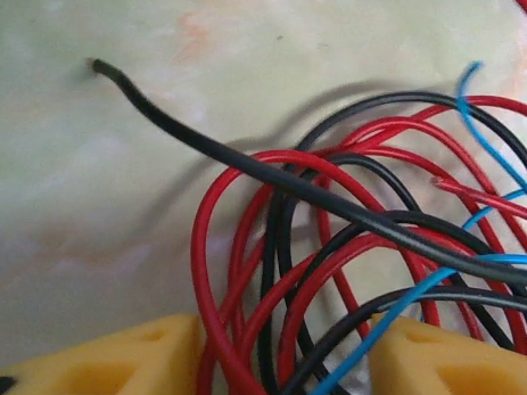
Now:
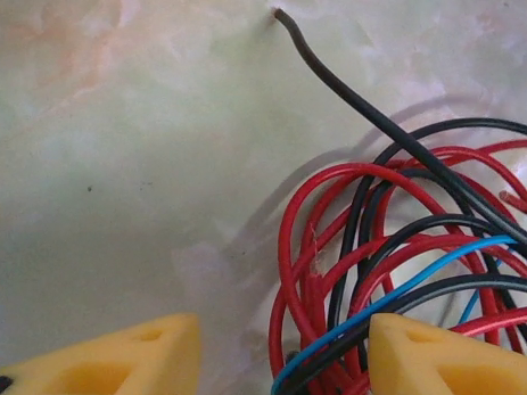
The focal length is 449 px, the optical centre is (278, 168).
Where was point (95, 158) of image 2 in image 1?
[285, 15]
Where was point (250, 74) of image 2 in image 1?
out of view
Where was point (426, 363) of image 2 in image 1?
on the gripper
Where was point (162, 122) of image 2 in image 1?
out of view
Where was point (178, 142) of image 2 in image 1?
[347, 18]
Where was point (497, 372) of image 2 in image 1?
on the gripper
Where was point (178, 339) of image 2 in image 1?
on the gripper
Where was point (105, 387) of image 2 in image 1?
on the gripper
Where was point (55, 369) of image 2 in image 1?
on the gripper
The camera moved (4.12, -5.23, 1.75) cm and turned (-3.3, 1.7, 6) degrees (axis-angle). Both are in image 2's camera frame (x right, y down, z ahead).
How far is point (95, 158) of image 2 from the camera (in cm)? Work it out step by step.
Match in image 1: (285, 15)
Lens distortion: small
With the camera's turn undone = (285, 15) rotated by (3.3, -1.7, -6) degrees = (254, -14)
Disparity in y = -14 - 158 = -172 px
Pixels from centre = -14 - 168 = -182 px
Depth = (focal length × move down - pixels from centre × move ahead) / disparity = (449 × (-5.23) - (-182) × 1.75) / (-172) = (-2348.27 - (-318.5)) / (-172) = -2029.77 / (-172) = 11.8 cm
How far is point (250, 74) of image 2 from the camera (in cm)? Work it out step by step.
Match in image 1: out of view, so can't triangulate
Estimated depth ≈ 14.0 cm
